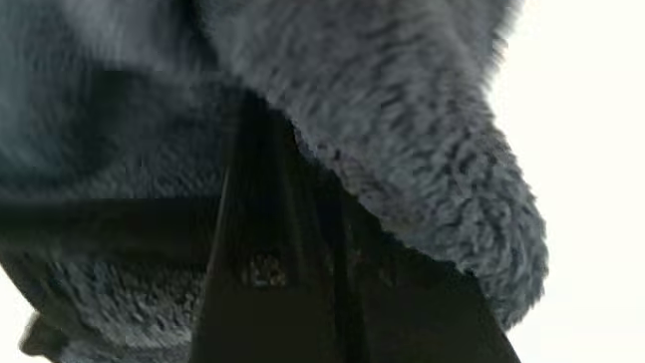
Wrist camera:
Operator: Give the depth of pixel x=581, y=268 relative to the camera. Reply in plain English.
Robot: About 0.195 meters from the camera.
Operator: Could you estimate how far pixel x=567, y=193 is from the camera? Reply in plain English.
Robot: The camera is 0.189 meters from pixel x=567, y=193.
Operator: Distance of pixel x=527, y=44 from camera < 0.27 meters?
Robot: yes
Operator: Range to pixel x=554, y=16? Reply in plain English.
Robot: 0.175 meters.
